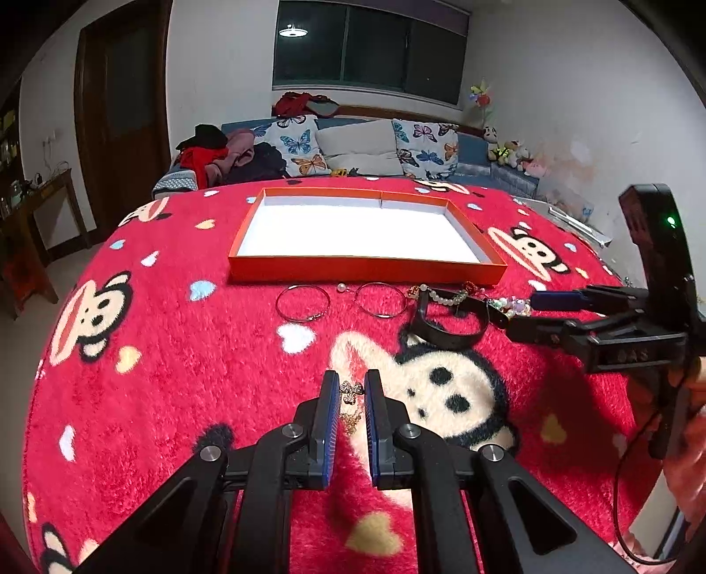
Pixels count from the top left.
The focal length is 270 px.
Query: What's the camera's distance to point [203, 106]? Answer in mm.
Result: ~1296 mm.
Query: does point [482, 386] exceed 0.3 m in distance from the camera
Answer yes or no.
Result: No.
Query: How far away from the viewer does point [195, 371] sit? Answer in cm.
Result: ~17.9 cm.
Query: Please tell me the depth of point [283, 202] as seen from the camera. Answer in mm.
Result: ~383 mm.
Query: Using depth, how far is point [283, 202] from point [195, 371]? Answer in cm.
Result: ~29.2 cm.
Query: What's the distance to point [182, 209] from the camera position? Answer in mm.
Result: ~391 mm.
